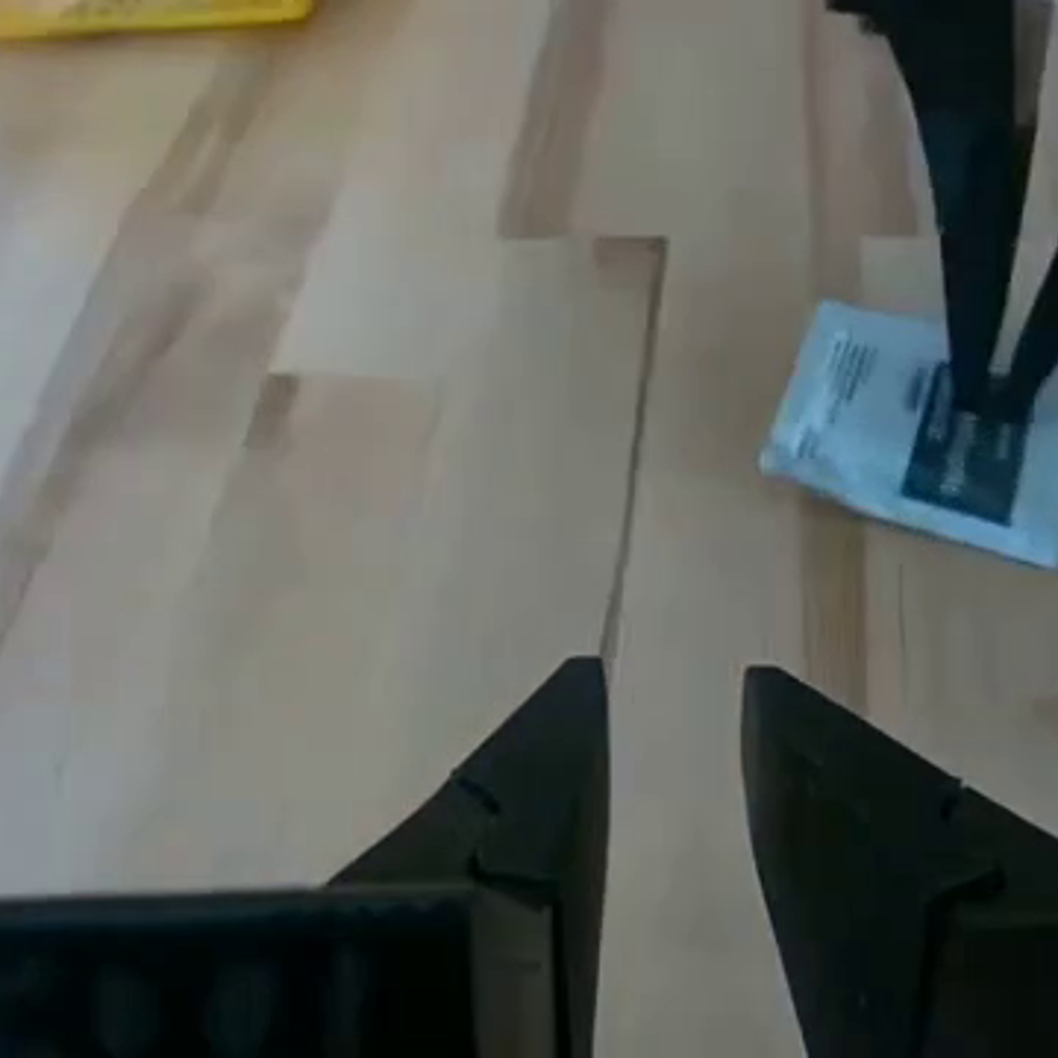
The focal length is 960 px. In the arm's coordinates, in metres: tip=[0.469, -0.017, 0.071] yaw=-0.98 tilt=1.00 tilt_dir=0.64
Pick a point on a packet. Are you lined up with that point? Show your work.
Packet: at (883, 442)
Going straight down, the gripper lands at: (688, 854)
Error right in the image ≈ 0.043 m
Error up in the image ≈ 0.076 m
Image right, in the arm's axes = (cos(yaw), sin(yaw)) = (cos(-0.98), sin(-0.98)) = (0.557, -0.830)
Image up, in the arm's axes = (-sin(yaw), cos(yaw)) = (0.830, 0.557)
Move = error right * image right + error up * image up = 0.043 * (0.557, -0.830) + 0.076 * (0.830, 0.557) = (0.087, 0.007) m
Goal = tip + move = (0.469, -0.017) + (0.087, 0.007) = (0.556, -0.010) m
Length of the move = sqrt(0.087^2 + 0.007^2) = 0.087 m
Lined up (within 0.02 m)? 0.087 >= 0.02, so no
